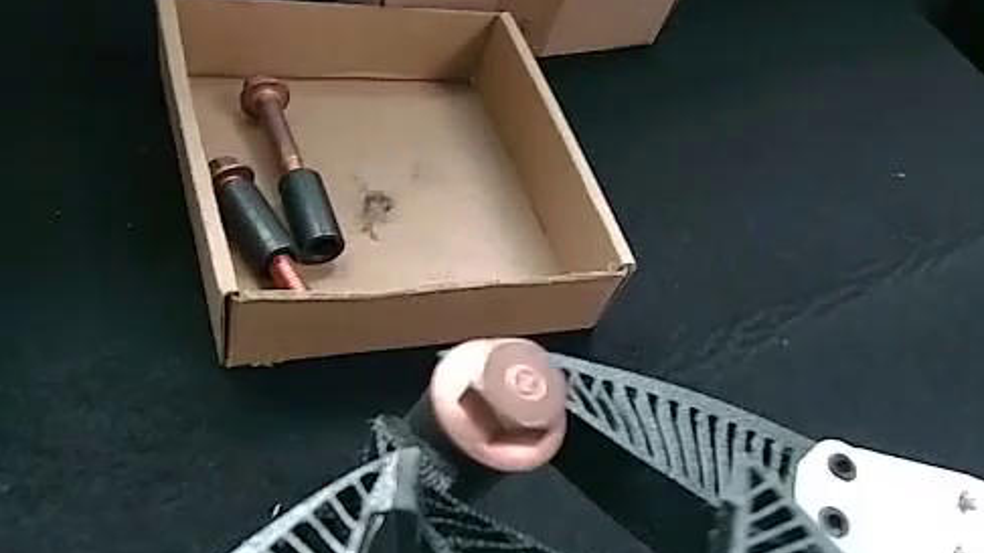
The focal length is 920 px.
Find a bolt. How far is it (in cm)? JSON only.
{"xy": [501, 406], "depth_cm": 12.4}
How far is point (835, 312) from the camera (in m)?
0.457
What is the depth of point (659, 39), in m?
0.559
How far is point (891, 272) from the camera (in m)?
0.493
